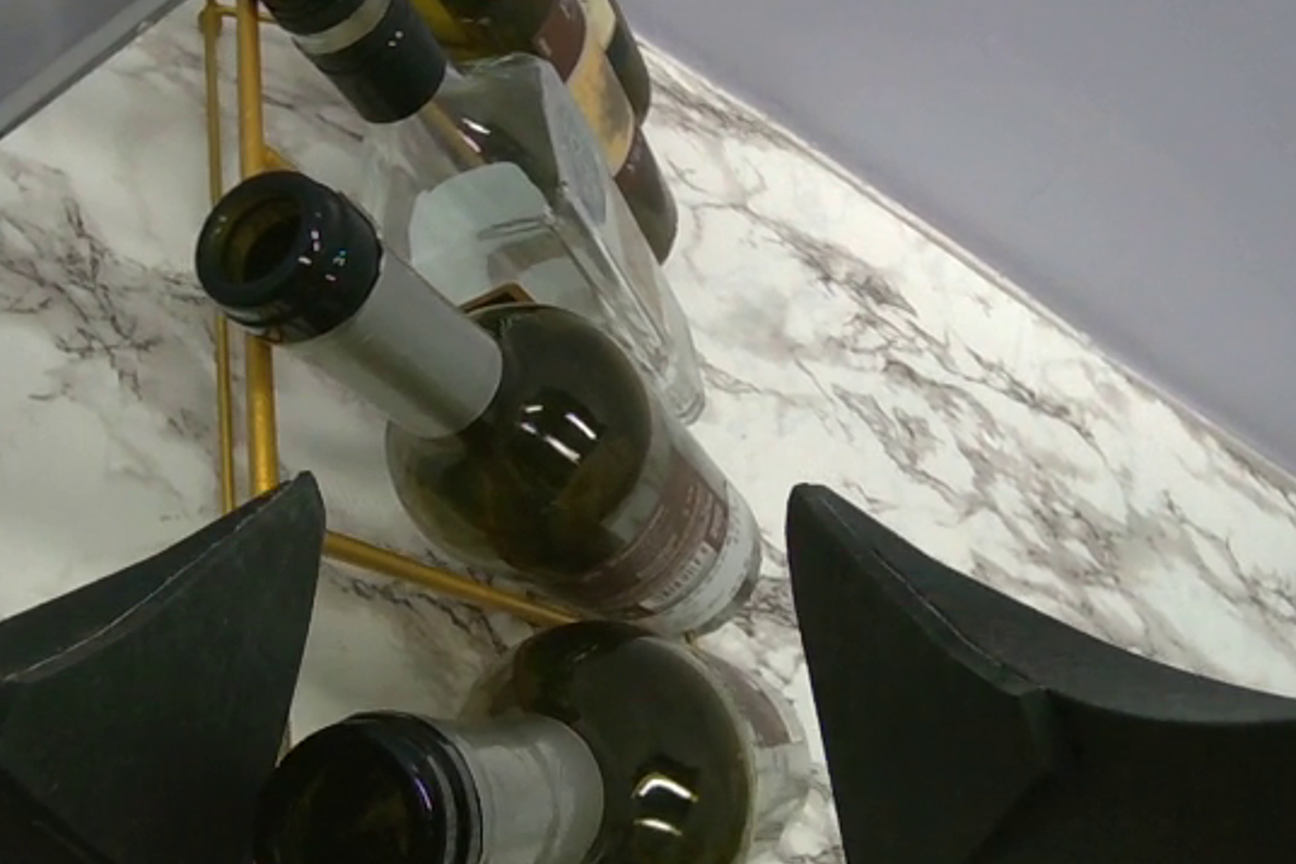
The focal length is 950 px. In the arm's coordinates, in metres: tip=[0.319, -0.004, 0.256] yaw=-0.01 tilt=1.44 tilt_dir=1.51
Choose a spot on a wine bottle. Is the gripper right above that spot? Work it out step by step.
Wine bottle: at (536, 459)
Spot straight below the gripper: (306, 767)
Error right in the image ≈ 0.021 m
Error up in the image ≈ 0.044 m
Image right, in the arm's axes = (cos(yaw), sin(yaw)) = (cos(-0.01), sin(-0.01)) = (1.000, -0.010)
Image up, in the arm's axes = (-sin(yaw), cos(yaw)) = (0.010, 1.000)
Move = error right × image right + error up × image up = 0.021 × (1.000, -0.010) + 0.044 × (0.010, 1.000) = (0.021, 0.044) m
Goal = tip + move = (0.319, -0.004) + (0.021, 0.044) = (0.340, 0.040) m
Length of the move = √(0.021² + 0.044²) = 0.049 m
Lined up (within 0.02 m)? 0.049 ≥ 0.02, so no
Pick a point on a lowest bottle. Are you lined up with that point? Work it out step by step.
Lowest bottle: at (606, 785)
Spot straight below the gripper: (306, 767)
Error right in the image ≈ 0.035 m
Error up in the image ≈ -0.031 m
Image right, in the arm's axes = (cos(yaw), sin(yaw)) = (cos(-0.01), sin(-0.01)) = (1.000, -0.010)
Image up, in the arm's axes = (-sin(yaw), cos(yaw)) = (0.010, 1.000)
Move = error right × image right + error up × image up = 0.035 × (1.000, -0.010) + (-0.031) × (0.010, 1.000) = (0.035, -0.031) m
Goal = tip + move = (0.319, -0.004) + (0.035, -0.031) = (0.354, -0.035) m
Length of the move = √(0.035² + (-0.031)²) = 0.047 m
Lined up (within 0.02 m)? 0.047 ≥ 0.02, so no
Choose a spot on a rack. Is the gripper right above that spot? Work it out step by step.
Rack: at (242, 6)
Spot straight below the gripper: (306, 767)
Error right in the image ≈ -0.068 m
Error up in the image ≈ 0.125 m
Image right, in the arm's axes = (cos(yaw), sin(yaw)) = (cos(-0.01), sin(-0.01)) = (1.000, -0.010)
Image up, in the arm's axes = (-sin(yaw), cos(yaw)) = (0.010, 1.000)
Move = error right × image right + error up × image up = -0.068 × (1.000, -0.010) + 0.125 × (0.010, 1.000) = (-0.067, 0.126) m
Goal = tip + move = (0.319, -0.004) + (-0.067, 0.126) = (0.252, 0.122) m
Length of the move = √((-0.067)² + 0.126²) = 0.143 m
Lined up (within 0.02 m)? 0.143 ≥ 0.02, so no
